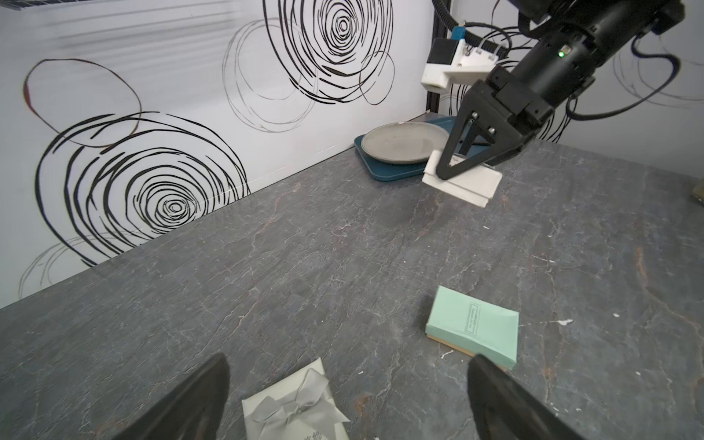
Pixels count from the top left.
Q1. Could you tell me how far apart the spot at column 627, row 180 and the mint-green box @ column 472, row 328 really are, in centimeters?
A1. About 43.5 cm, straight-line.

Q2. Give the depth of the mint-green box @ column 472, row 328 relative to the camera. Answer in centimeters.
A2. The camera is 24.6 cm from the mint-green box @ column 472, row 328.

Q3. What is the distance between the camera and the spot at column 196, row 311, in centimeters?
A3. Roughly 33.1 cm.

Q4. Would you say the bow-tied white box @ column 296, row 408 sits under 30 cm away from the camera?
A4. yep

